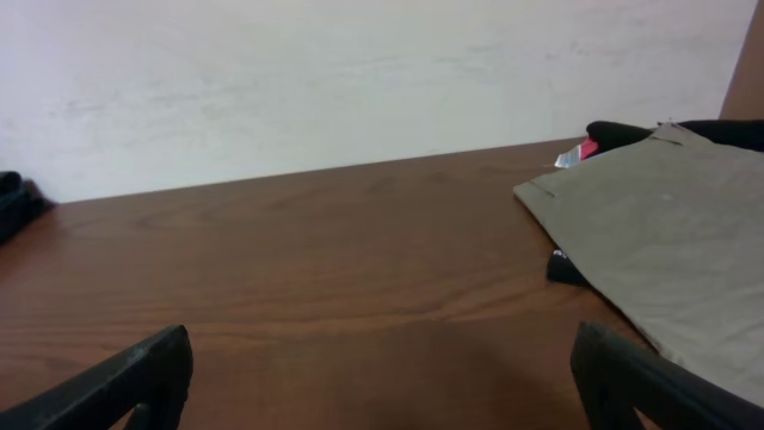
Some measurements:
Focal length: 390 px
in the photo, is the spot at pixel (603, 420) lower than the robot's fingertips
Yes.
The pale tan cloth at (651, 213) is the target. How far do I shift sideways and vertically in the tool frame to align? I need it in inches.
10.3 in to the right and 3.3 in down.
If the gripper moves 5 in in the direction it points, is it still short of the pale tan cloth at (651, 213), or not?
Yes.
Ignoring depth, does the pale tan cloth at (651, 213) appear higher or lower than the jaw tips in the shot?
Higher.
